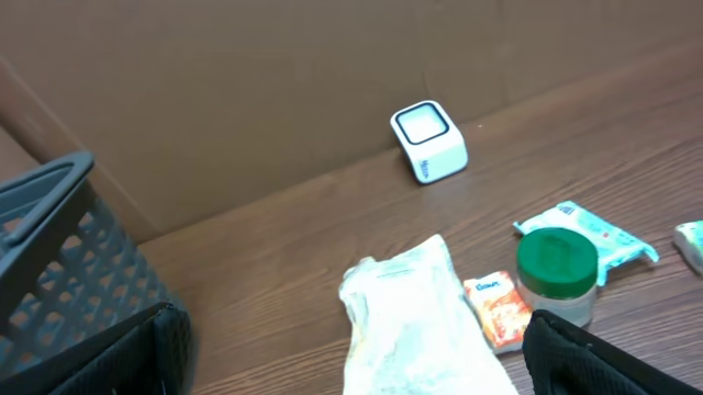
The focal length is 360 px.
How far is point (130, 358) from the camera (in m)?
0.07
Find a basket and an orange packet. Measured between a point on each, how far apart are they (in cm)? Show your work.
Basket: pixel (79, 281), depth ≈ 31.8 cm
Orange packet: pixel (503, 312), depth ≈ 35.2 cm
Difference across the image ≈ 39.7 cm
Depth difference = 35.2 − 31.8 = 3.4 cm
Total distance = √(difference across the image² + depth difference²) = √(39.7² + 3.4²) = 39.8 cm
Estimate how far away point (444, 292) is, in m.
0.41
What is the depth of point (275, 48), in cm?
59.7
